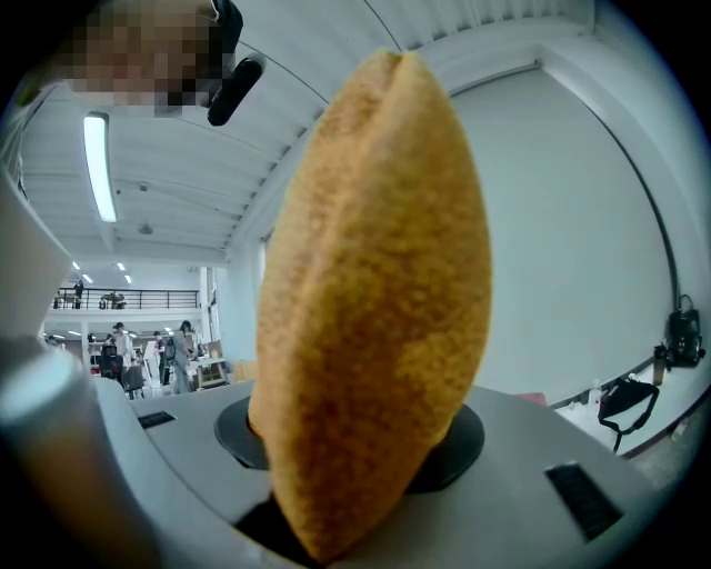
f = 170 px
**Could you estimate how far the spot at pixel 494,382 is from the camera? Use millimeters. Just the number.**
645

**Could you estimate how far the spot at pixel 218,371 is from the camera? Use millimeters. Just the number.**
2073

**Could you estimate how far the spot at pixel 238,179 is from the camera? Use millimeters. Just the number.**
1400

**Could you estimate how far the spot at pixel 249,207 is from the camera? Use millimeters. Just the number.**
1699

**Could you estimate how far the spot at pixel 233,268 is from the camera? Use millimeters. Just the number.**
2176

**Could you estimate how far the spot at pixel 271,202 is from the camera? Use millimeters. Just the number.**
1563

